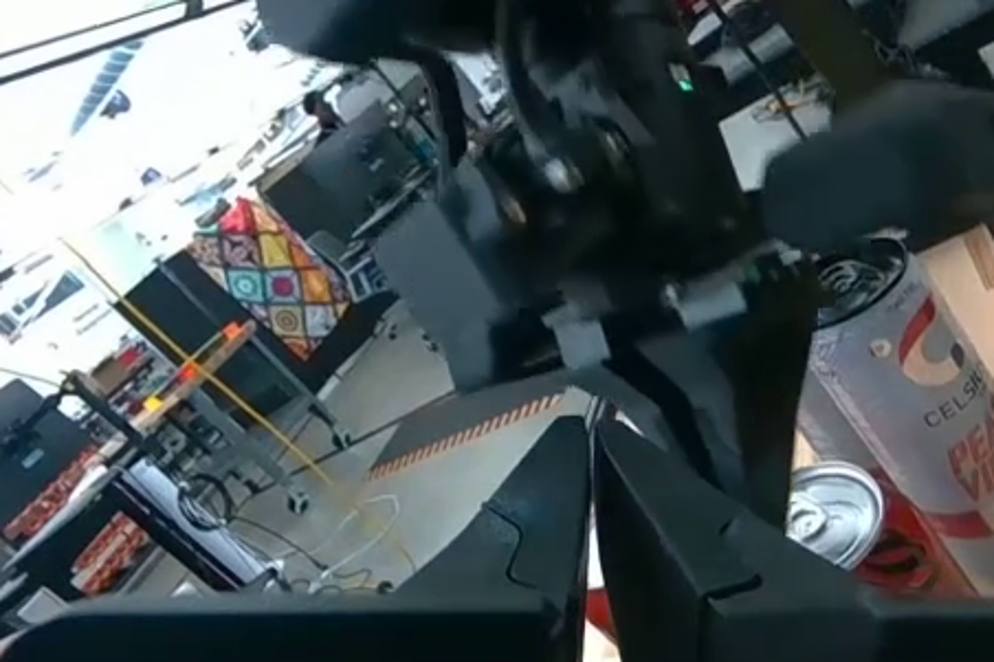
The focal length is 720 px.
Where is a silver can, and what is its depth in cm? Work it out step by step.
Location: (902, 374)
Endpoints: (873, 454), (991, 378)
Span in the image = √((991 - 873)² + (454 - 378)²) = 140 px
Real span ≈ 5.5 cm
Distance from the camera = focal length · real span / span in the image = 720 · 5.5 / 140 = 28.3 cm
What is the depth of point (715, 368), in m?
0.190
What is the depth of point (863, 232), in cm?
14.2
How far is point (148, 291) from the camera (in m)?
4.580
